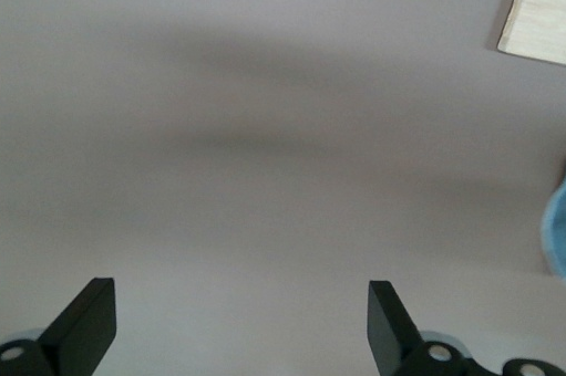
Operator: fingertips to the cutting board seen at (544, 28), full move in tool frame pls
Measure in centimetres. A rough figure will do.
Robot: From the current fingertip position, the cutting board seen at (544, 28) is reached by moving 30 cm to the right, 14 cm up and 30 cm forward.
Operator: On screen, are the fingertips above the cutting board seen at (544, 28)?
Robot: No.
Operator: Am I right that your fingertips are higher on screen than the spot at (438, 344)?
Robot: Yes.
